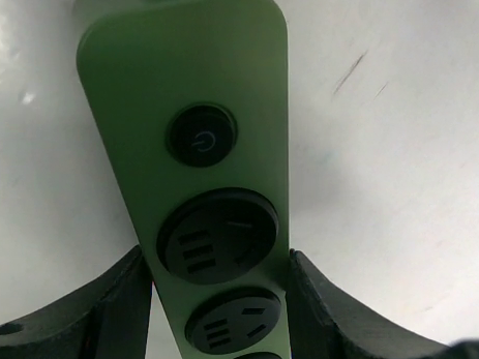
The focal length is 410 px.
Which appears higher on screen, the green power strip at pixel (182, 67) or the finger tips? the green power strip at pixel (182, 67)
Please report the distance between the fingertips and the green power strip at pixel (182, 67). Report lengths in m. 0.080
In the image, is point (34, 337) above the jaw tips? no
